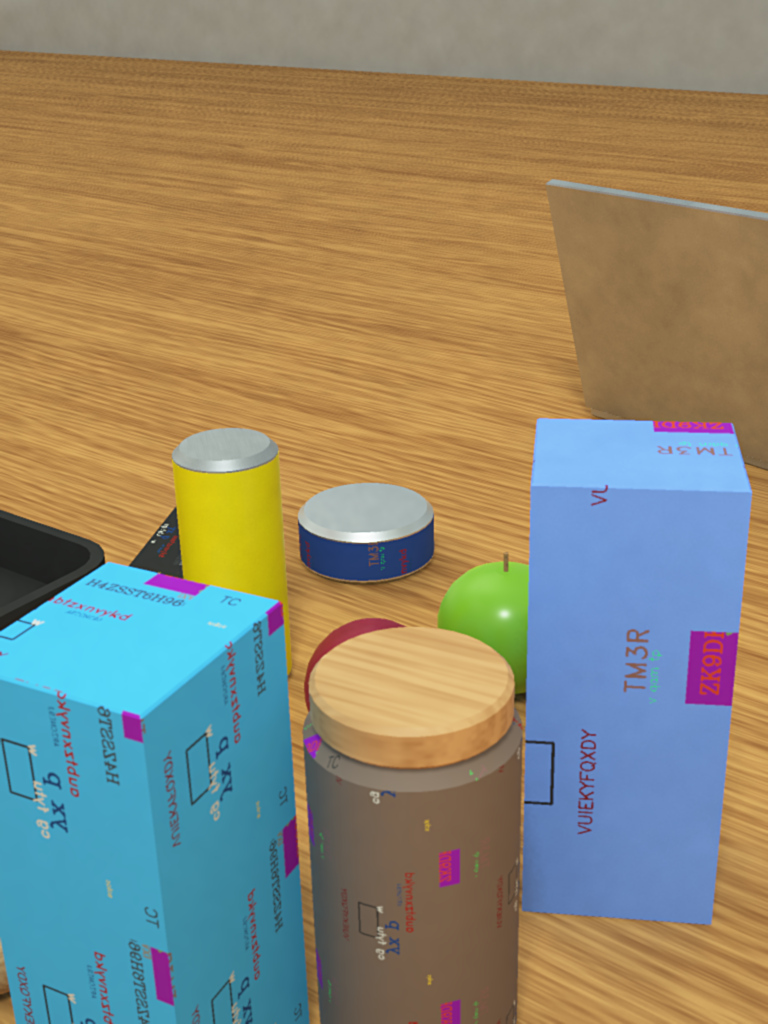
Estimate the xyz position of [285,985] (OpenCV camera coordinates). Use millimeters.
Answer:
(-34, 163, 462)

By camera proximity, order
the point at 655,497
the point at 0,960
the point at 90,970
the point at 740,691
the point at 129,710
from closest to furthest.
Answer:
the point at 129,710
the point at 90,970
the point at 655,497
the point at 0,960
the point at 740,691

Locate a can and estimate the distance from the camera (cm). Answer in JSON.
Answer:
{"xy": [366, 533], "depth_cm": 80.2}

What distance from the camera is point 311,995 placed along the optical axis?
508mm

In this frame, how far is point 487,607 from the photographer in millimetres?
667

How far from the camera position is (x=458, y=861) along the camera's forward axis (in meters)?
0.423

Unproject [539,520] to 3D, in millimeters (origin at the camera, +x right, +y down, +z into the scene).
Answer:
(55, 3, 475)

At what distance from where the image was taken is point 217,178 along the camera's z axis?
2.093 meters

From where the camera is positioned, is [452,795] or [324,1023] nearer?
[452,795]

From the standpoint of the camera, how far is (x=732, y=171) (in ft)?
6.677

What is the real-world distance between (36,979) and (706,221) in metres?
0.648

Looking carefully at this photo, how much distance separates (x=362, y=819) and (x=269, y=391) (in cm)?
76.6

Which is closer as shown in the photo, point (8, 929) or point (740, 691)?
point (8, 929)

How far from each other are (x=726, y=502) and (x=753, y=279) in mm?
454

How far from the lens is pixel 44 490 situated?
965 mm

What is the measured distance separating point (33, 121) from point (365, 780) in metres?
2.588

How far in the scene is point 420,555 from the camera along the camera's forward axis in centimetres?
82.2

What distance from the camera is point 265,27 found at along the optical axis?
3.593 meters
